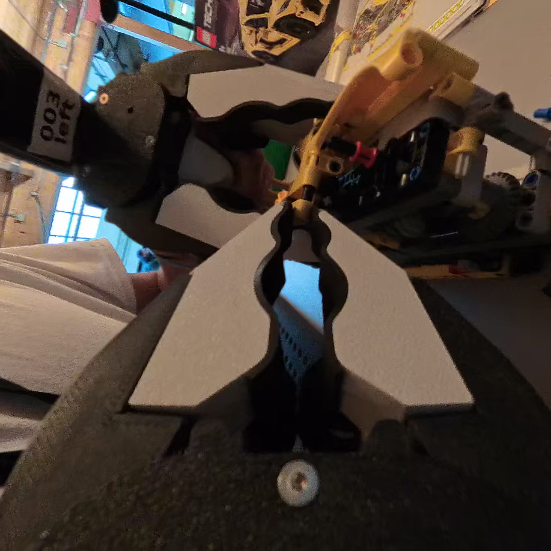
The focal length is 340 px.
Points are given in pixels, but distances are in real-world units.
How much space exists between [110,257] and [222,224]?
0.923 ft

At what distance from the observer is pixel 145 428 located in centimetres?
6.5

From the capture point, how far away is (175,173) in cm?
18.4

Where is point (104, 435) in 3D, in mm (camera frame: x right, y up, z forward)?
(-29, -27, 65)

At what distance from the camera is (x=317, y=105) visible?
14.9 centimetres

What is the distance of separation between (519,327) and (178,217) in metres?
0.177

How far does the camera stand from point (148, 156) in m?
0.174

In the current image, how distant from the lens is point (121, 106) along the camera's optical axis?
0.182m

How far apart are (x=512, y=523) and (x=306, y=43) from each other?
747 millimetres

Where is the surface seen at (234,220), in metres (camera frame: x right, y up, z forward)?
(-0.018, 0.026, 0.160)

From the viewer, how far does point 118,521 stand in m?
0.051

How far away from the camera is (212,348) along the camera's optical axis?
7.8 centimetres

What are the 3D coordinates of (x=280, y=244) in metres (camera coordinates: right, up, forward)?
(0.002, 0.011, 0.110)

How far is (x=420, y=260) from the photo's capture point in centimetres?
19.1

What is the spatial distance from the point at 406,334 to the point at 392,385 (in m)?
0.014

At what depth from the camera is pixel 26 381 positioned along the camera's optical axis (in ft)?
0.790
